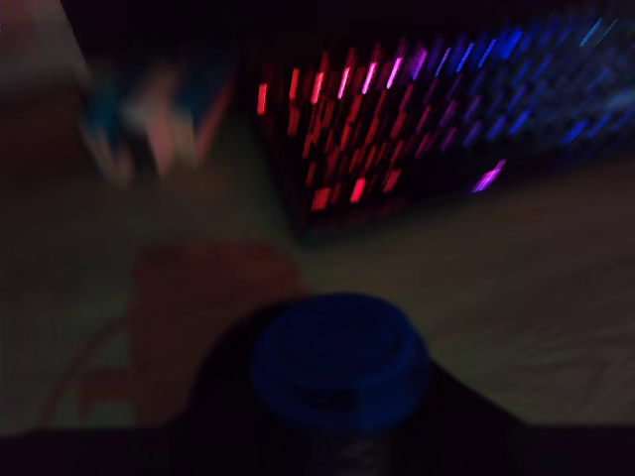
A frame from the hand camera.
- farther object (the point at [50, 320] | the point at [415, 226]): the point at [415, 226]
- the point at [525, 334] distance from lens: 28.0 centimetres
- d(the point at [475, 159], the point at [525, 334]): 11.5 centimetres
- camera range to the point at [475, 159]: 29.0 centimetres
